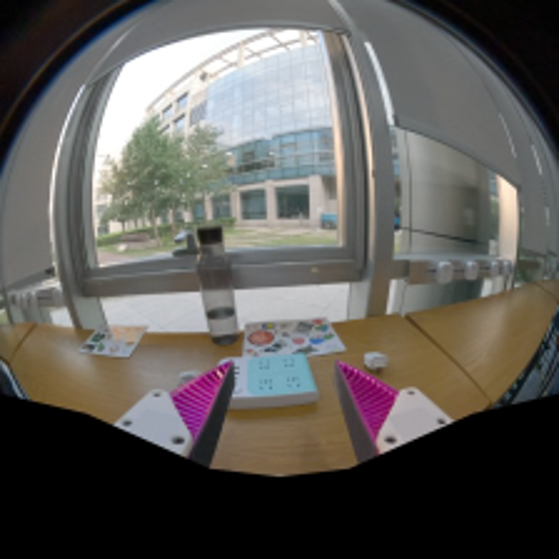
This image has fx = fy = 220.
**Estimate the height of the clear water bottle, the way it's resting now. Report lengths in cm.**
Roughly 24.2 cm

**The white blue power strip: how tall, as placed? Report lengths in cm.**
Roughly 3.2 cm

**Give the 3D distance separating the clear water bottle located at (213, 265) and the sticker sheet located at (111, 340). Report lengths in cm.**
Roughly 37.7 cm

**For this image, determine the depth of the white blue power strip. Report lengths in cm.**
Roughly 31.2 cm

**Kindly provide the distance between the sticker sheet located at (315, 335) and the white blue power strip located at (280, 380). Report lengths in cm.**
Roughly 18.8 cm

